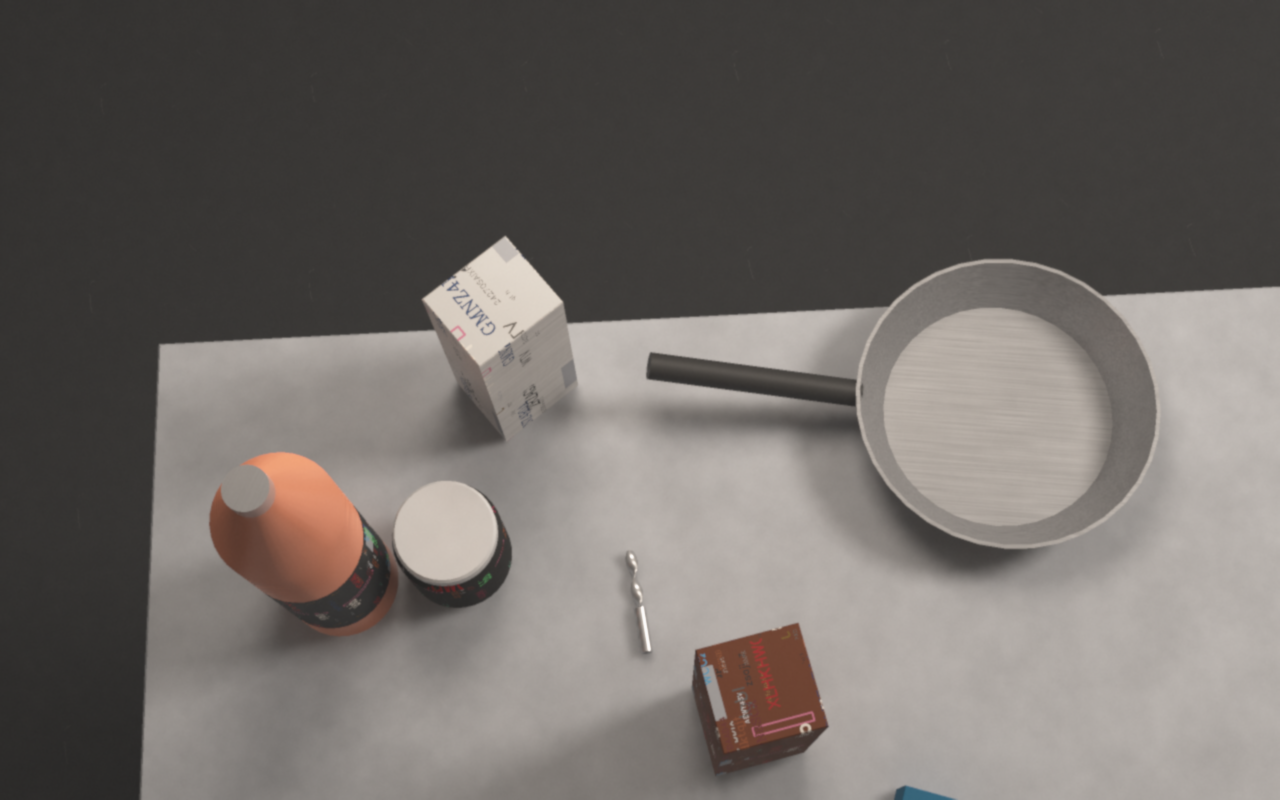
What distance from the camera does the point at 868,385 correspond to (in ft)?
4.235

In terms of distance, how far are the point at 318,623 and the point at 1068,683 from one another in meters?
0.580

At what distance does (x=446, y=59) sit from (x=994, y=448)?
119.9cm

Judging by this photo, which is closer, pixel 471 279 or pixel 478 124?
pixel 471 279

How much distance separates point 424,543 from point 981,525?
44.1 cm

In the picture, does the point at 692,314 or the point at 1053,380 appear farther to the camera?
the point at 692,314

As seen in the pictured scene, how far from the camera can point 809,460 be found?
1.307 m

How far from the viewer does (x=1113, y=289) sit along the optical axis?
211.5 centimetres

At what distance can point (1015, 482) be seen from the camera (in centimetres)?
129.4

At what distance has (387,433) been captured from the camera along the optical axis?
1.320 m

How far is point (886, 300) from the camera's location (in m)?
2.116

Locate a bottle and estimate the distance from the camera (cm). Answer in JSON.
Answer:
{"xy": [303, 544], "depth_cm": 103.7}

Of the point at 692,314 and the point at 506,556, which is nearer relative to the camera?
the point at 506,556

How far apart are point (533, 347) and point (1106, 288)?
117.2 centimetres

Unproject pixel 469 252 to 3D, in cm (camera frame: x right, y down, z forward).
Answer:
(-22.8, -19.7, 214.7)

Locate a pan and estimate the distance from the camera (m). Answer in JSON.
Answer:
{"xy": [988, 401], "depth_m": 1.314}

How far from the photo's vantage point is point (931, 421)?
1.310 metres

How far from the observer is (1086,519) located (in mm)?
1253

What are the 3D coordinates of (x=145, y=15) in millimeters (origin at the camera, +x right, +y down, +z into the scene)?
(-697, -542, 2262)
